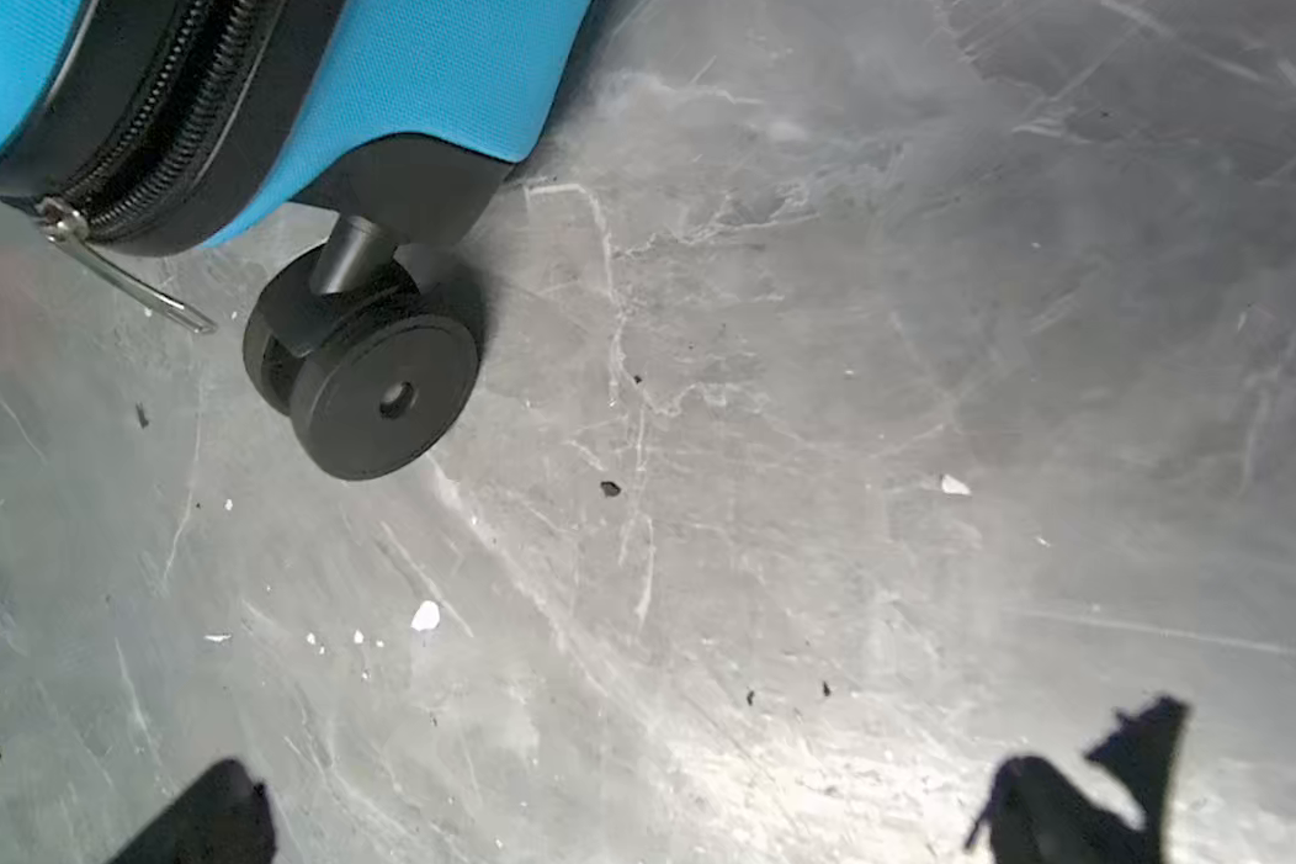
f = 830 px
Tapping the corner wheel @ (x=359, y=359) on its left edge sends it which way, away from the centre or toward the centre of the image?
Toward the centre.

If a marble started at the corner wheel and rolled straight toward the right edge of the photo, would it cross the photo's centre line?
Yes.

